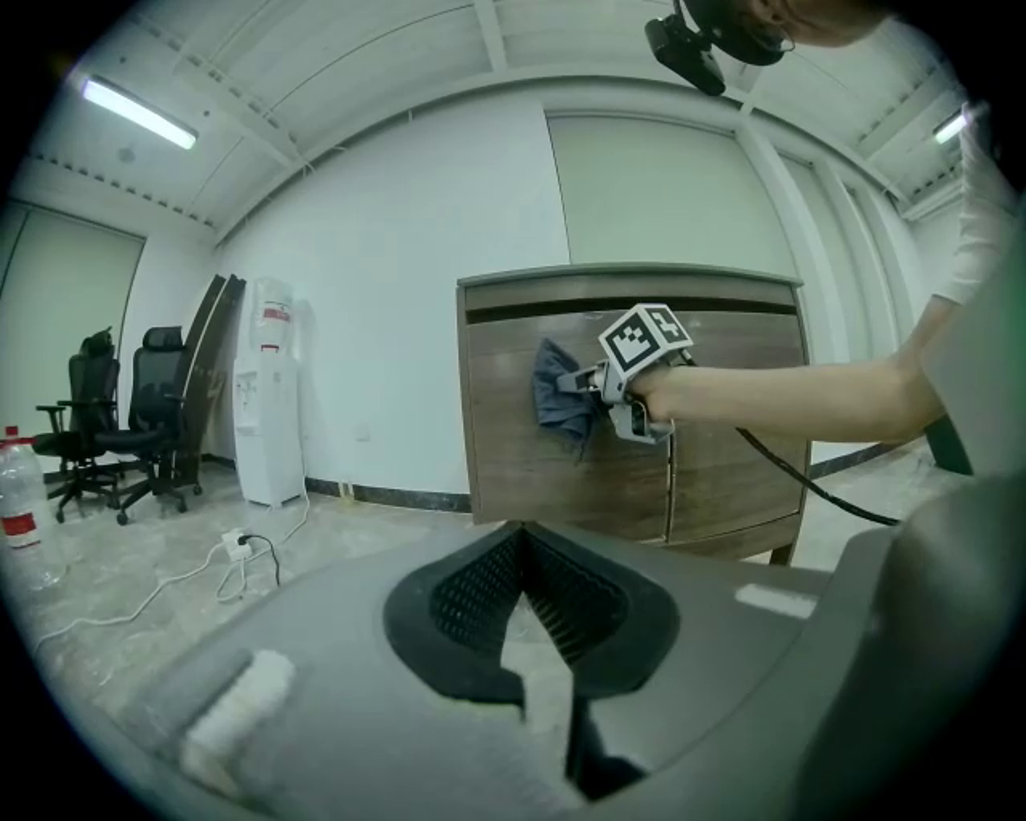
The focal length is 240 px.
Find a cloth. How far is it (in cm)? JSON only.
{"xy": [571, 414], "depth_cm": 36.4}
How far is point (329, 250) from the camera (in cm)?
110.1
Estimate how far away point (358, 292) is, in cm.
106.9
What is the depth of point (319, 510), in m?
0.955
